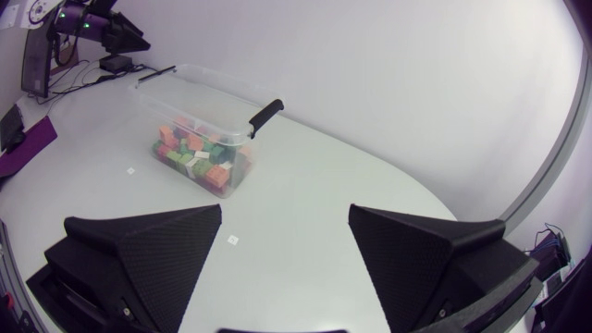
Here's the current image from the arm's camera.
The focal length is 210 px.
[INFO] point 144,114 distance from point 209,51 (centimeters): 33.1
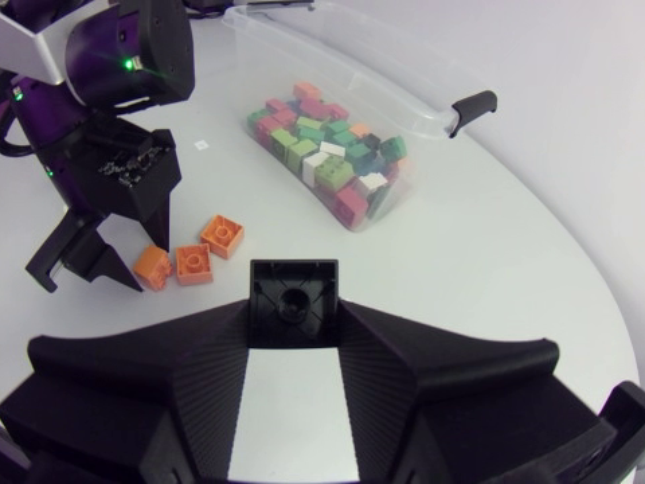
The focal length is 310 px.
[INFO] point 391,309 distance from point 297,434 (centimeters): 15.2
